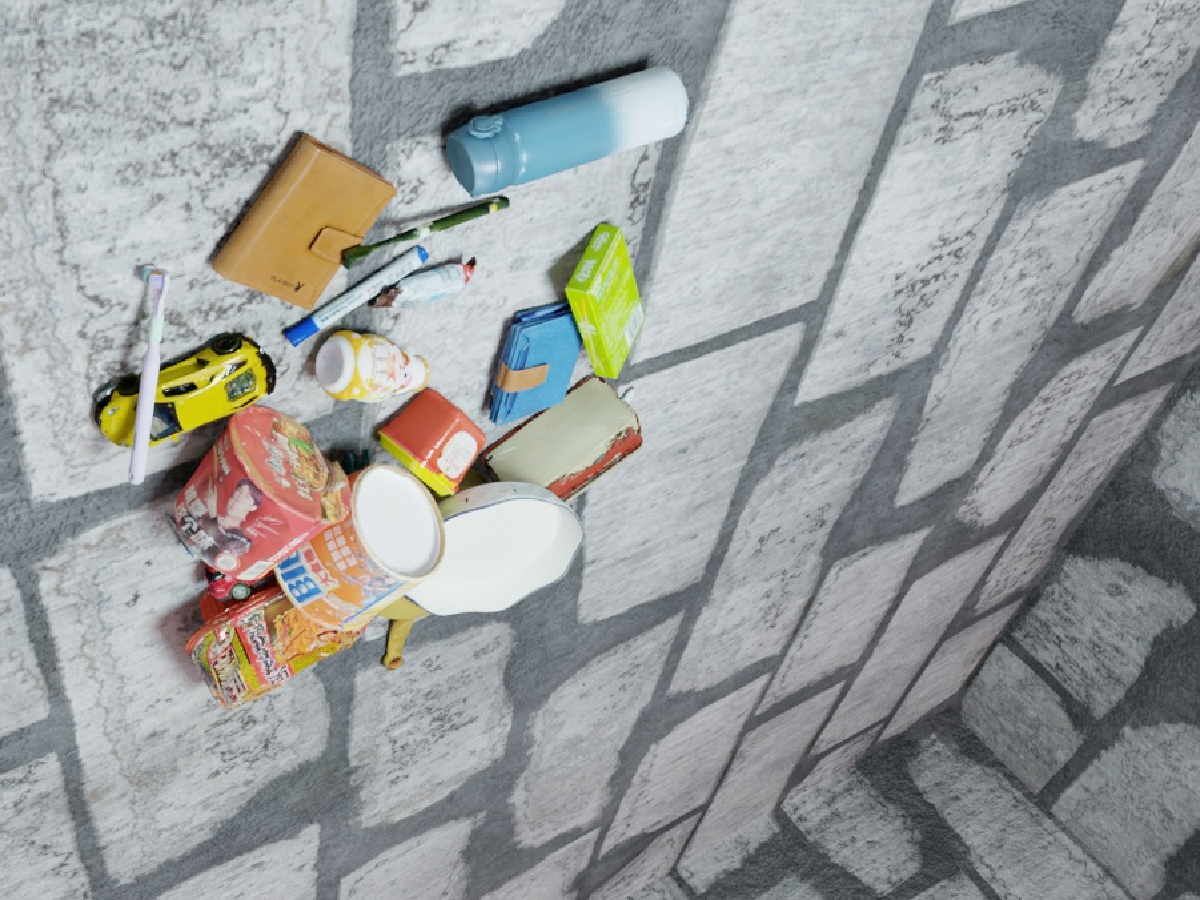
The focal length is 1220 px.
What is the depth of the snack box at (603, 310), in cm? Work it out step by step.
Edge pixels: (589, 239), (621, 371)
Physical size parallel to the image plane: about 13.8 cm
Apparent size = sqrt((621 - 589)^2 + (371 - 239)^2) = 136 px
Depth = focal length * physical size / apparent size = 1220 * 13.8 / 136 = 123.8 cm
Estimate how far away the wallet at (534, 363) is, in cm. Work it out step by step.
Edge pixels: (554, 302), (519, 419)
Physical size parallel to the image plane: about 12.8 cm
Apparent size = sqrt((554 - 519)^2 + (419 - 302)^2) = 122 px
Depth = focal length * physical size / apparent size = 1220 * 12.8 / 122 = 128.0 cm
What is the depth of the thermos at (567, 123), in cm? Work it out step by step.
Edge pixels: (448, 166), (688, 95)
Physical size parallel to the image plane: about 21.4 cm
Apparent size = sqrt((688 - 448)^2 + (166 - 95)^2) = 250 px
Depth = focal length * physical size / apparent size = 1220 * 21.4 / 250 = 104.4 cm
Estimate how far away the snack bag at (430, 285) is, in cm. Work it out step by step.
Edge pixels: (370, 303), (475, 270)
Physical size parallel to the image plane: about 10.0 cm
Apparent size = sqrt((475 - 370)^2 + (303 - 270)^2) = 110 px
Depth = focal length * physical size / apparent size = 1220 * 10.0 / 110 = 110.9 cm
